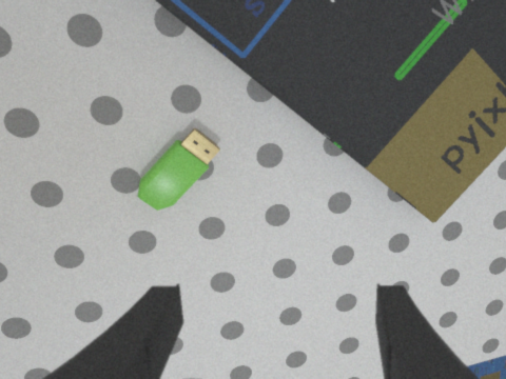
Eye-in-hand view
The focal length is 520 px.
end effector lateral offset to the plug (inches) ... 2.1 left
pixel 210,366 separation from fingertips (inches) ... 7.4
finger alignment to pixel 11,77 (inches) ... 4.2 left / 1.3 up
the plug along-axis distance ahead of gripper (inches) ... 4.4
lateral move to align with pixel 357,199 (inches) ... 1.1 right
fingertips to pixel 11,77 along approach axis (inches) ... 3.9
